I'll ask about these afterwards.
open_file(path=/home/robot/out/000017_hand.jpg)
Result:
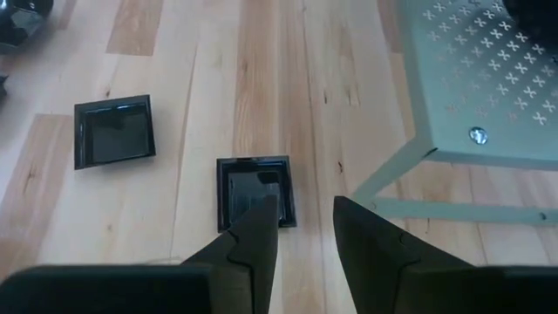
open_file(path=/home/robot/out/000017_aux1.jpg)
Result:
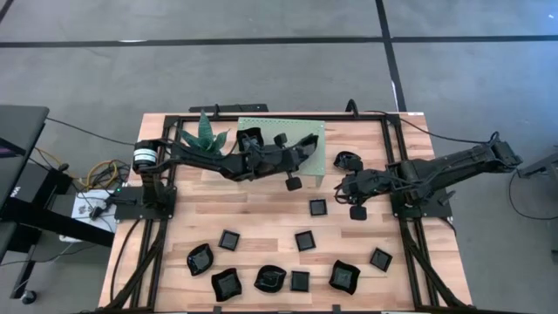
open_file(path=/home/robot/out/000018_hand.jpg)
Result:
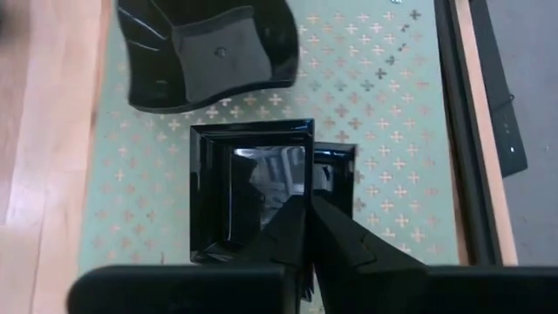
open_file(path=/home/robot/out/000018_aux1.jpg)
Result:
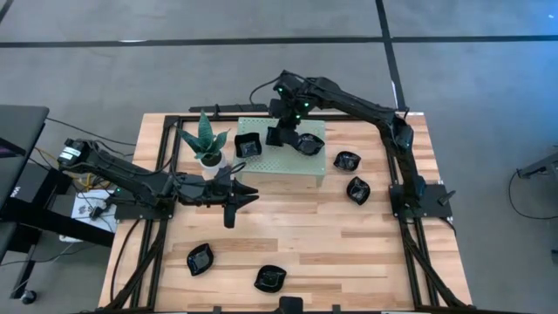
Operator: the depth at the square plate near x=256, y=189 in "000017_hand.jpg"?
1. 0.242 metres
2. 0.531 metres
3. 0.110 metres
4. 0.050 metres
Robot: 1. 0.242 metres
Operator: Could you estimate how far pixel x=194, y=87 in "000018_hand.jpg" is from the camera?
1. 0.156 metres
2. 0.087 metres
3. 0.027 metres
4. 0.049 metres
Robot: 1. 0.156 metres
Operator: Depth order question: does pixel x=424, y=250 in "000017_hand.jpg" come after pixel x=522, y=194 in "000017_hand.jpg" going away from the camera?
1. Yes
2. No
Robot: 2. No
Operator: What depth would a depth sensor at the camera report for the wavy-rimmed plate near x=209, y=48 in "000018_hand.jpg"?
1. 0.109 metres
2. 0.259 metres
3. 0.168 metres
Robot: 3. 0.168 metres
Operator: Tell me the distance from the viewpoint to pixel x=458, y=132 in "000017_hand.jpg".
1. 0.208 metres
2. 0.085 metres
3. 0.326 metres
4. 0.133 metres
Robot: 4. 0.133 metres
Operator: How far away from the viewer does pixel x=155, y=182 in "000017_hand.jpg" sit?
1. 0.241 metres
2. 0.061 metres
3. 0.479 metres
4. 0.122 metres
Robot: 1. 0.241 metres
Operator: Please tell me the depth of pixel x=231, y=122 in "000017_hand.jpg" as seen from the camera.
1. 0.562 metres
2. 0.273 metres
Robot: 2. 0.273 metres
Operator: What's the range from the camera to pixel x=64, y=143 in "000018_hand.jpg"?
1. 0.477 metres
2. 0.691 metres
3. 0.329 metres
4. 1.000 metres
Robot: 3. 0.329 metres
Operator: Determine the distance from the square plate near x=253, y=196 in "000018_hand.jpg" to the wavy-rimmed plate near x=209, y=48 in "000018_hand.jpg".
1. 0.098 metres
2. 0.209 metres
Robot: 1. 0.098 metres
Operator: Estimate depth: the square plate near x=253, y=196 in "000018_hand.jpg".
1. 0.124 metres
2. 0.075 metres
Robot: 1. 0.124 metres
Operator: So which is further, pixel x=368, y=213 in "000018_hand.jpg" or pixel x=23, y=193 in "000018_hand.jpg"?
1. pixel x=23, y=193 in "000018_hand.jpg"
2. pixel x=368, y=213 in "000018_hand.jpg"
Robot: 1. pixel x=23, y=193 in "000018_hand.jpg"
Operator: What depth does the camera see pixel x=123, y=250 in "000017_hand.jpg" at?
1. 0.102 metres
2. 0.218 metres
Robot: 2. 0.218 metres
